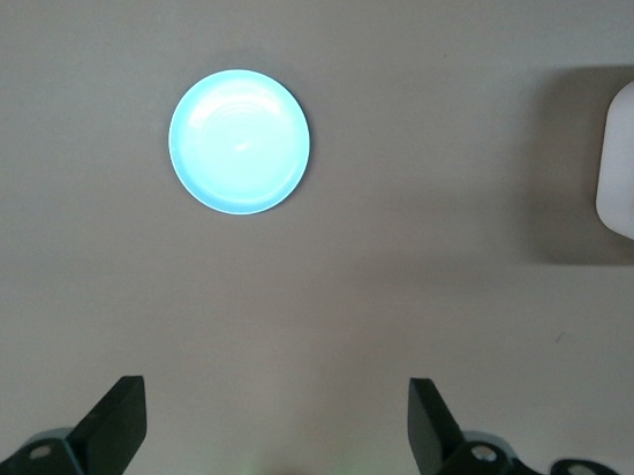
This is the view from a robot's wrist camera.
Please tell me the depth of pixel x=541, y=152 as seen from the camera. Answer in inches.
23 in
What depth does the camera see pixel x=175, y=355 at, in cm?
67 cm
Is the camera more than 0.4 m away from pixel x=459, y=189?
Yes
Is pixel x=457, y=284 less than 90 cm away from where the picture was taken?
Yes
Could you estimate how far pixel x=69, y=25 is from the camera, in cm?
57 cm
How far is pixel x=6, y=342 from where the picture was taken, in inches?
26 in
